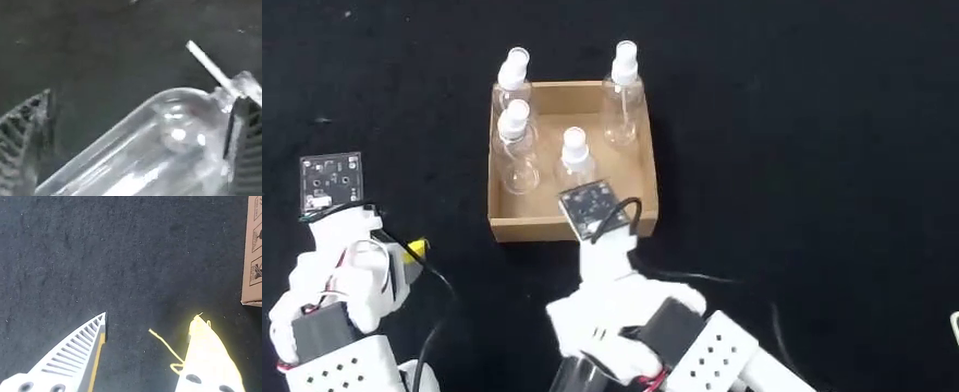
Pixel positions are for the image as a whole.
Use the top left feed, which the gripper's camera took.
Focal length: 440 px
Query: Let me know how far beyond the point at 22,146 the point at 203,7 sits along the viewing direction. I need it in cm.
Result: 6.5
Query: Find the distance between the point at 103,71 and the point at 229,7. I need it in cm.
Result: 5.7
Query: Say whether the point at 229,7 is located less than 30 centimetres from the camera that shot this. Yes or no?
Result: Yes
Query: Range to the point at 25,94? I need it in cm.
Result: 19.2
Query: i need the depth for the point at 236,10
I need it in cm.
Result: 17.1
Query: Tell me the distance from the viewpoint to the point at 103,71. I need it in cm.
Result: 18.4
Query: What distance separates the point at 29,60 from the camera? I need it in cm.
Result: 18.9
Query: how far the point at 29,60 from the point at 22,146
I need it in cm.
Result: 8.8
